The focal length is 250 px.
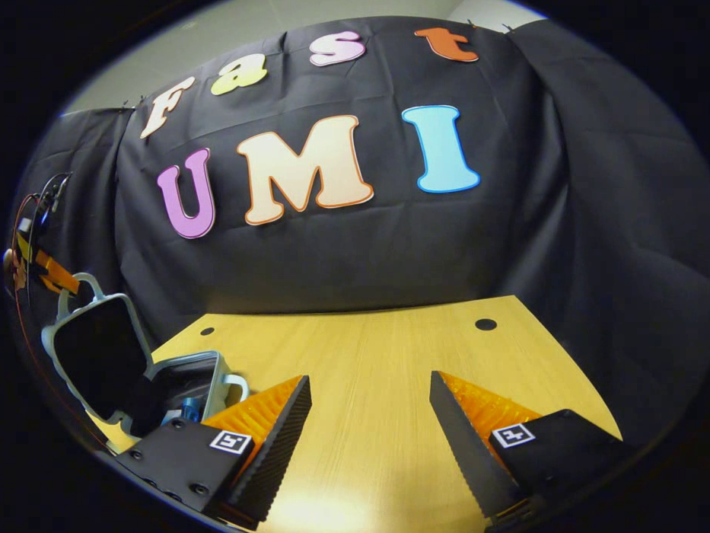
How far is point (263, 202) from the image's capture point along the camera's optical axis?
23.93 inches

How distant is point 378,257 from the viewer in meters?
0.624

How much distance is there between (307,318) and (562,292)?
829 mm

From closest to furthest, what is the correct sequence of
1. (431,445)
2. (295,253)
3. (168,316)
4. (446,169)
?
(431,445) < (446,169) < (295,253) < (168,316)

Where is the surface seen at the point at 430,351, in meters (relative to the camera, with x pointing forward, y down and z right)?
(0.464, 0.202, 0.157)

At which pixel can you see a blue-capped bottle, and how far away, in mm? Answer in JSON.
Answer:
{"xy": [189, 407], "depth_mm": 280}

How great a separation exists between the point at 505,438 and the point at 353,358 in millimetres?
461

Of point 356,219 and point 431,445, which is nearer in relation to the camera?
point 431,445

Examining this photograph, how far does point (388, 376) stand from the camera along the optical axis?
1.356 feet

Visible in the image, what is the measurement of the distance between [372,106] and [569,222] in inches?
26.87

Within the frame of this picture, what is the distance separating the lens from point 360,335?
0.570 m

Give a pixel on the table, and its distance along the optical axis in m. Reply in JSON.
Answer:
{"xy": [369, 389], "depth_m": 0.385}

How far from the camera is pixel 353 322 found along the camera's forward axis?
0.637m

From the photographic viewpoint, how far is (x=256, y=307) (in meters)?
0.731

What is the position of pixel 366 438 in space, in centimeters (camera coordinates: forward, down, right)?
(27.4, 28.7, 1.2)

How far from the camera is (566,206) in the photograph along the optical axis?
0.485 metres

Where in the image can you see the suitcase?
(132, 370)

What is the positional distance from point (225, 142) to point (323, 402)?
816mm

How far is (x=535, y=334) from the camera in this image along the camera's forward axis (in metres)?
0.412

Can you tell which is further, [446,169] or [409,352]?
[446,169]
